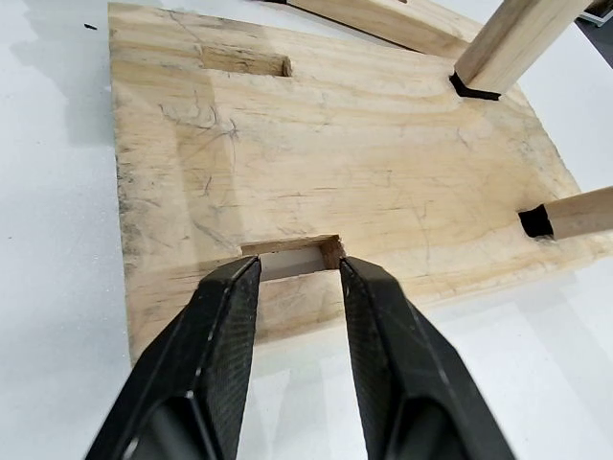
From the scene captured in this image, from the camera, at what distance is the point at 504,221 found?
0.153 metres

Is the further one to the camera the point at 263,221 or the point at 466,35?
the point at 466,35

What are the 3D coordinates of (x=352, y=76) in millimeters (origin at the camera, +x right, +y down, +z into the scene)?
(27, -93, 158)

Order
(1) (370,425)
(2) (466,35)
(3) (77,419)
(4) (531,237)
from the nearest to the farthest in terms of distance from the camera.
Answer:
(1) (370,425)
(3) (77,419)
(4) (531,237)
(2) (466,35)

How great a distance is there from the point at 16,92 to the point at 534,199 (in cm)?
27.3

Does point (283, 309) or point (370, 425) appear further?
point (283, 309)

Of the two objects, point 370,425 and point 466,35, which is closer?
point 370,425

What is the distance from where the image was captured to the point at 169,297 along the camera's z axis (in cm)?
9.1

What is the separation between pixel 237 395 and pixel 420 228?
102mm

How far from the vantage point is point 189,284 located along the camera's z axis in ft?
0.309

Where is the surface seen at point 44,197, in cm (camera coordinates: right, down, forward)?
(-10.7, -2.1, 12.1)

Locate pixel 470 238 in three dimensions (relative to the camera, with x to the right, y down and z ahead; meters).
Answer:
(0.081, -0.005, 0.140)

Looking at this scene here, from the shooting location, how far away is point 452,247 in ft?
0.441

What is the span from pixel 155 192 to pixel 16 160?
76mm

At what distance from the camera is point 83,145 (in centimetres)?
13.5

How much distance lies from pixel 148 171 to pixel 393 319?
0.095m

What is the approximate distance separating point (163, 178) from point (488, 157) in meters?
0.171

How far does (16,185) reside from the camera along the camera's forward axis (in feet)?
0.392

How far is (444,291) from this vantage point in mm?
127

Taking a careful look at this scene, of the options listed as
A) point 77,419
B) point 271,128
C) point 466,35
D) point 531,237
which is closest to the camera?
point 77,419

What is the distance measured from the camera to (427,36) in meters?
0.229

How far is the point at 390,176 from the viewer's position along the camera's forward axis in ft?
0.452

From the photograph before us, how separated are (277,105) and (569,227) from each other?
0.525 feet
